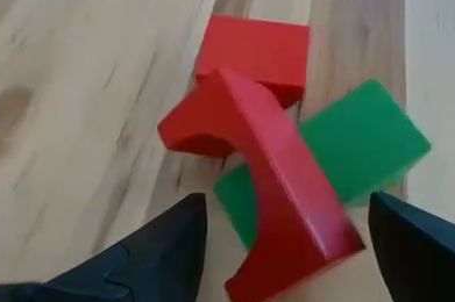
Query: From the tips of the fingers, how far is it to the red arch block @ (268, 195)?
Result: 0.7 inches
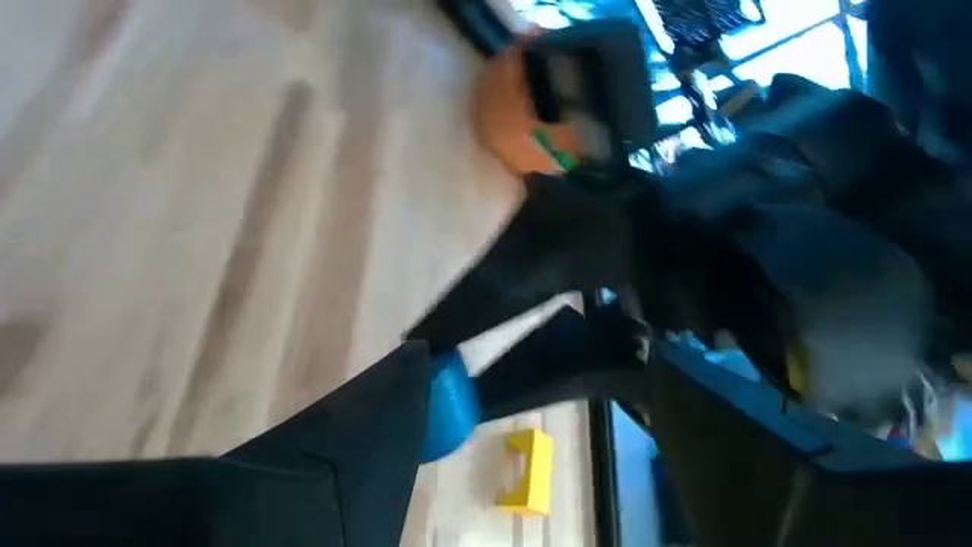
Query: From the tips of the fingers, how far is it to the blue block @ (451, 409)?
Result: 2.2 inches
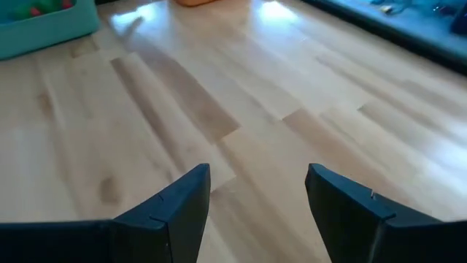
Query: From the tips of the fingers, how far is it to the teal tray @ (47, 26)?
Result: 17.1 inches
